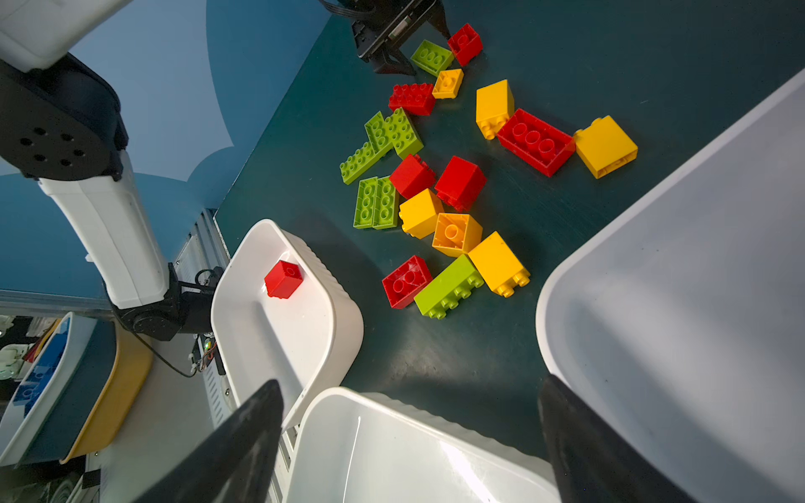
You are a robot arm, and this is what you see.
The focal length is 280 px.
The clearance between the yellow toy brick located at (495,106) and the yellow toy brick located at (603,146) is 6.0 cm.
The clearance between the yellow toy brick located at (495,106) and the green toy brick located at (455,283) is 12.5 cm.
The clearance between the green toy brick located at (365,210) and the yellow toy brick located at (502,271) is 15.3 cm.
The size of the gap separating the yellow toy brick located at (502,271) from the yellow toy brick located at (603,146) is 8.8 cm.
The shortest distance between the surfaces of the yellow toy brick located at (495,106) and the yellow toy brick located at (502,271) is 10.7 cm.
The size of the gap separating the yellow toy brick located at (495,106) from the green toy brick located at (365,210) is 14.8 cm.
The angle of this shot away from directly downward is 37 degrees.
